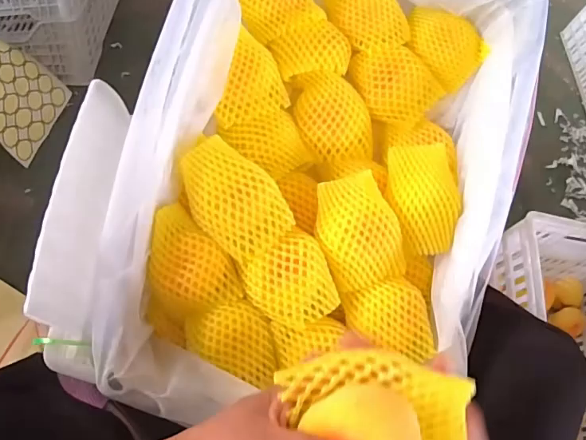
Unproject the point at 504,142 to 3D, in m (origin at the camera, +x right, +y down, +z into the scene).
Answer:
(0.218, -0.086, 0.475)

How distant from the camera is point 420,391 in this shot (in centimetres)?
25.9

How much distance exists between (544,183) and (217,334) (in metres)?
0.876

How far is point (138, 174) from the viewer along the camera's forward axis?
1.414 ft

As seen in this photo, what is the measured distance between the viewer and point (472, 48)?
53.3 cm

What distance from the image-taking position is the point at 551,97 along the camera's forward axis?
44.29 inches

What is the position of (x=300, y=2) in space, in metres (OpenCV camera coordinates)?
(0.002, -0.252, 0.525)

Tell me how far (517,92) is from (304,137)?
237 mm

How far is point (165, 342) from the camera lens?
47.3cm

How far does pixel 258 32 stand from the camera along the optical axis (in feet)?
1.743

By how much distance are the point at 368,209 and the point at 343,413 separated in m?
0.271

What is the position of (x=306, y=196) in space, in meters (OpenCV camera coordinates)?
(0.014, -0.025, 0.519)

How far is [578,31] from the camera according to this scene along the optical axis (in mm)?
1175

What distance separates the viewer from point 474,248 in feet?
1.553

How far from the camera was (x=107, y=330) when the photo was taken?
402 millimetres
